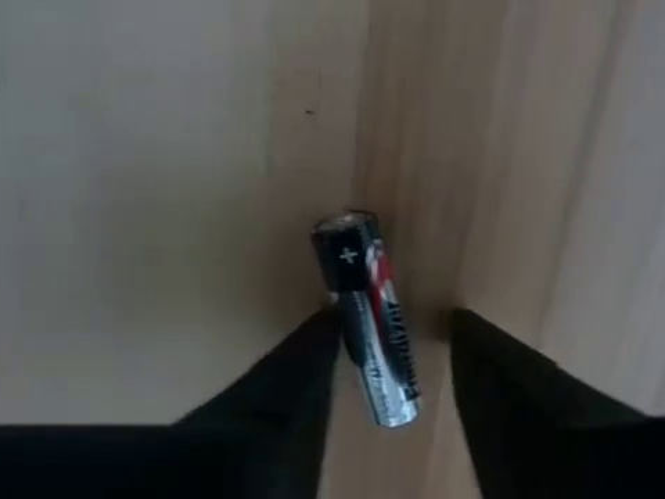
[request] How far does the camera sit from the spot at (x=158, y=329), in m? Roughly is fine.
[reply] 0.09 m
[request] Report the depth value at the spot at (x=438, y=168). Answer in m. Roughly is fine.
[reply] 0.09 m
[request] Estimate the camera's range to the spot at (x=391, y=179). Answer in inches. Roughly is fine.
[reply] 3 in
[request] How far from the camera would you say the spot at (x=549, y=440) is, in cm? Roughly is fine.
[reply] 6 cm
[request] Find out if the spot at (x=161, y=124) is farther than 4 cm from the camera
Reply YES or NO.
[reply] YES
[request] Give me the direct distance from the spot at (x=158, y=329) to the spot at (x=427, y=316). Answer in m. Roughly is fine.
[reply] 0.06 m
